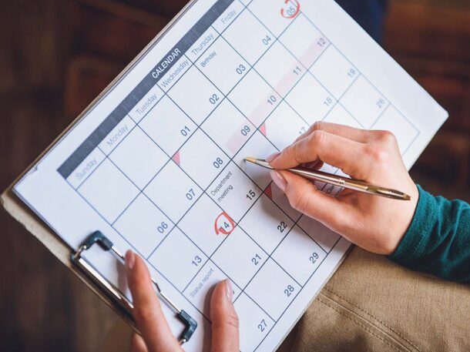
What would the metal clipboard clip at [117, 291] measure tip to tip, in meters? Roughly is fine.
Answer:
It comes to about 0.11 meters.
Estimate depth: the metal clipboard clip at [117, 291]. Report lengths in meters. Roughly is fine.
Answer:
Roughly 0.54 meters from the viewpoint.
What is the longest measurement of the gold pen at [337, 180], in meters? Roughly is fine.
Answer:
It's about 0.13 meters long.
